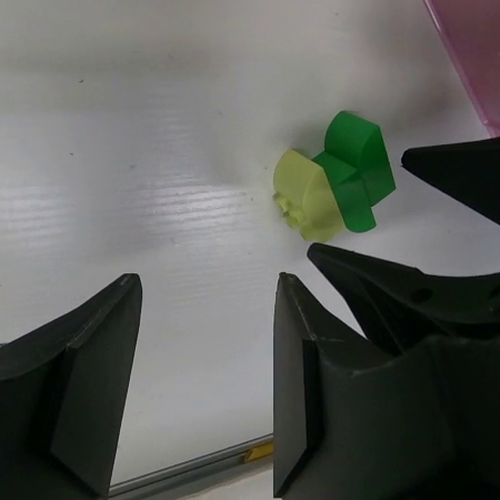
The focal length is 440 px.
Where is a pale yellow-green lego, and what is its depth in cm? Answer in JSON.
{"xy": [305, 199], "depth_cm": 23.4}
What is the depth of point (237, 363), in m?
0.327
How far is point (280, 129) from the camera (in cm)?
24.3
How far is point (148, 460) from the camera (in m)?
0.341
